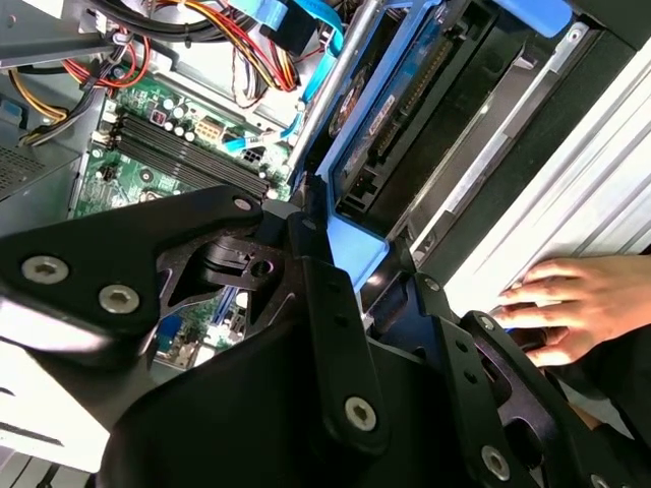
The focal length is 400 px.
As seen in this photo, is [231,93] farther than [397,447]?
Yes

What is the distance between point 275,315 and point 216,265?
0.066 ft

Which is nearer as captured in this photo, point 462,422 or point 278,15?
point 462,422

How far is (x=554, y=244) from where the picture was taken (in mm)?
411

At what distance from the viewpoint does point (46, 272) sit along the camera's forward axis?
0.064 metres

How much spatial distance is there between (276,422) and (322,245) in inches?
2.21

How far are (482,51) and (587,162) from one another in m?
0.313

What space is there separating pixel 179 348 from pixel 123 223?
397mm

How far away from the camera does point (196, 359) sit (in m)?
0.456

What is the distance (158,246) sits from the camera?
0.079 metres

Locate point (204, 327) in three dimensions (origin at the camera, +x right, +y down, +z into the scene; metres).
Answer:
(-0.132, 0.095, 0.446)

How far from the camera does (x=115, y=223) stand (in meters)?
0.079

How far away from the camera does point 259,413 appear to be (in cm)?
6.4

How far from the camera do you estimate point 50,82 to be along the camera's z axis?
0.330 metres

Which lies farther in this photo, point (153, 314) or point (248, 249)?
point (248, 249)

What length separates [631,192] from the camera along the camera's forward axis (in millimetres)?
382

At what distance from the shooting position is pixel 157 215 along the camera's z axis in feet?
0.287

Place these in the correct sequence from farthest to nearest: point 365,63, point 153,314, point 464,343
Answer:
point 365,63
point 464,343
point 153,314

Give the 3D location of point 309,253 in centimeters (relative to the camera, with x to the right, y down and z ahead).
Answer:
(-0.4, 0.3, 10.4)

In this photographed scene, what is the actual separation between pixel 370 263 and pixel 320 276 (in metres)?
0.055

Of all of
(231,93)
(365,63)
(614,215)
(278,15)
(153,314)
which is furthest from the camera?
(614,215)

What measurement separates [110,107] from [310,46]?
16.9 cm

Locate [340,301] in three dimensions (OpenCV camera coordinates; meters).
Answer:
(0.004, 0.013, 0.087)
